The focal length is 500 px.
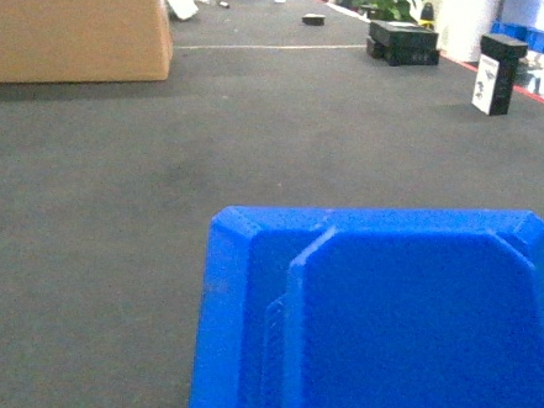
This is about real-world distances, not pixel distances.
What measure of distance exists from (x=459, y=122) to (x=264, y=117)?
13.83 inches

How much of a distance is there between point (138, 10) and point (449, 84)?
0.680 metres

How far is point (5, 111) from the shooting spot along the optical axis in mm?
916

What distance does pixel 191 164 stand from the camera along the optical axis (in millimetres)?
714

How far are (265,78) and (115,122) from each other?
1.304ft

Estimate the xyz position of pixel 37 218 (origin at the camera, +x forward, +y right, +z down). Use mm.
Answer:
(583, -261, 18)

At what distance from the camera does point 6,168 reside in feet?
2.326

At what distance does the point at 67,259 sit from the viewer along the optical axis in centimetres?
50.7

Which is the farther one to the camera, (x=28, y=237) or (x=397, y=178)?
(x=397, y=178)

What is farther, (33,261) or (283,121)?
(283,121)

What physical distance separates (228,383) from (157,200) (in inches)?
22.49

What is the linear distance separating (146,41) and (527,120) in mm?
766

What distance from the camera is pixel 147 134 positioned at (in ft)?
2.694

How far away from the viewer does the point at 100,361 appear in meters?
0.382

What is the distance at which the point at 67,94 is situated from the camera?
3.310 feet

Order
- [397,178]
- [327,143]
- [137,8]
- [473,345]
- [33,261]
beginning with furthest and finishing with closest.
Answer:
[137,8]
[327,143]
[397,178]
[33,261]
[473,345]

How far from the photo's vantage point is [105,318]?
1.397ft

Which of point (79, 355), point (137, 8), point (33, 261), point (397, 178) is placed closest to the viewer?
point (79, 355)

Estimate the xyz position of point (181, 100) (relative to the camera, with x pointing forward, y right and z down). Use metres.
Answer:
(0.987, -0.170, -0.198)

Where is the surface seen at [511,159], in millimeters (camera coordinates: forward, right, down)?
(736, 366, -68)

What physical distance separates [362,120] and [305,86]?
0.232 m

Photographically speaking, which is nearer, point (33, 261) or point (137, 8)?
point (33, 261)

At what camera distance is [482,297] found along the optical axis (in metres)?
0.062
